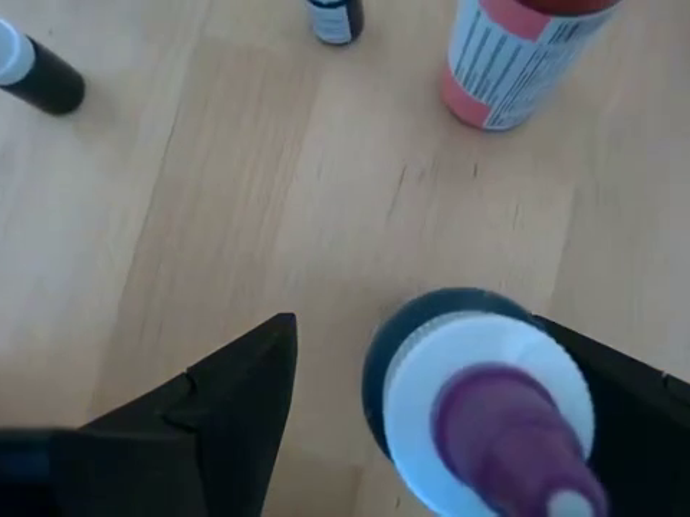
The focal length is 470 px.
[request] what depth is the spot at pixel [574, 73] at
No need to be exact. Tell me briefly.
[reply] Looks like 0.16 meters.
[request] Quick sanity check: the spot at pixel [291, 29] more than 0.1 meters out from the camera? Yes or no?
[reply] Yes
[request] What is the distance between the camera and the spot at pixel [580, 293]? No need to be exact. Tell me briefly.
[reply] It's 0.15 meters away.
[request] In the actual world, the spot at pixel [291, 29] is how far from the spot at pixel [677, 191]? No need to be exact. Tell me briefly.
[reply] Close to 0.14 meters.
